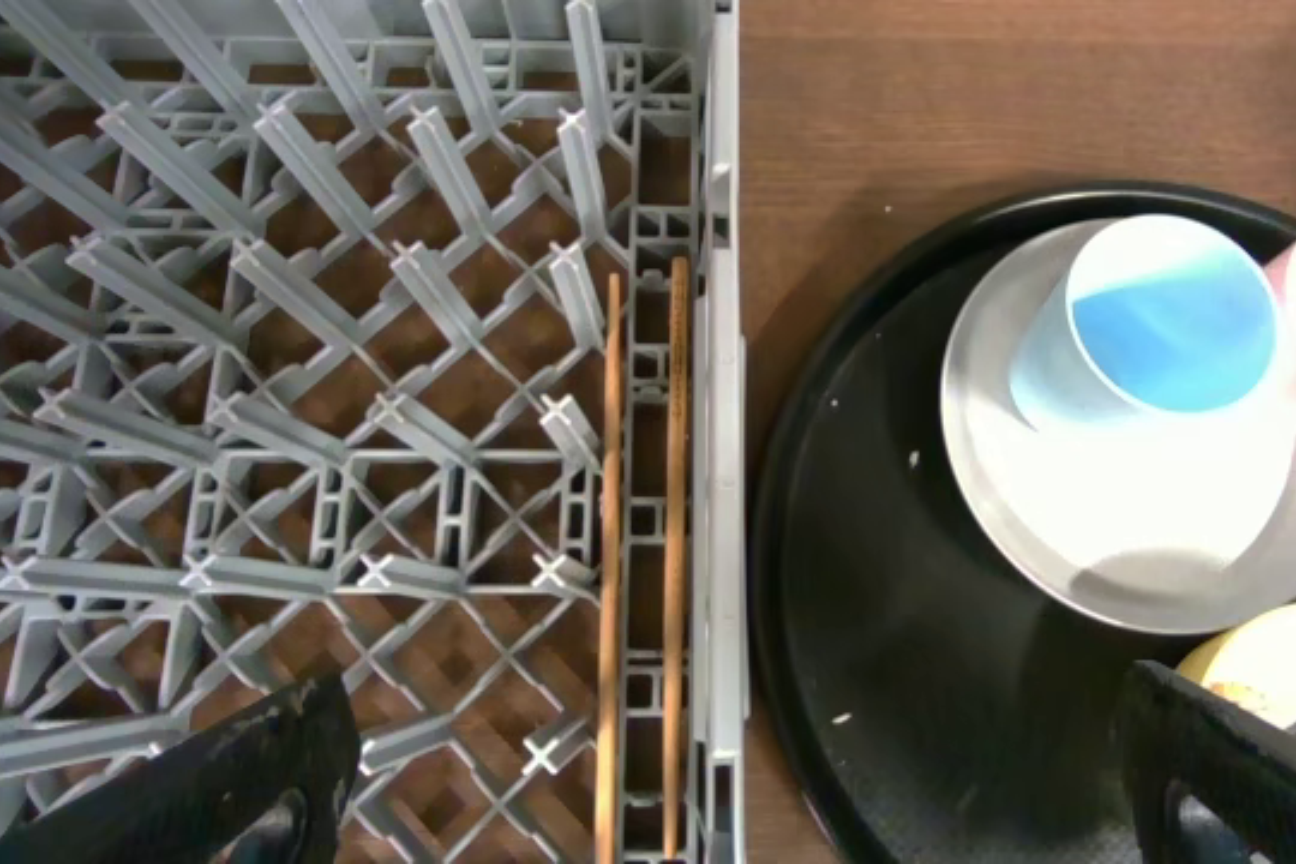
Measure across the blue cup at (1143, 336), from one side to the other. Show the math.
Physical span ≈ 7.5 cm
Edge pixels: (1137, 217), (1148, 423)
Span in pixels = sqrt((1148 - 1137)^2 + (423 - 217)^2) = 206 px
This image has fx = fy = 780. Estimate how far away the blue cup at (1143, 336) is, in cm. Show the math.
Distance = focal length * physical span / span in pixels = 780 * 7.5 / 206 = 28.4 cm
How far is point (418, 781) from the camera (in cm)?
30.5
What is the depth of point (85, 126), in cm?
36.0
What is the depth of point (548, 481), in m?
0.328
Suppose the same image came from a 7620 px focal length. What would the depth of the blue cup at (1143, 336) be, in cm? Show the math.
Distance = focal length * physical span / span in pixels = 7620 * 7.5 / 206 = 277.4 cm
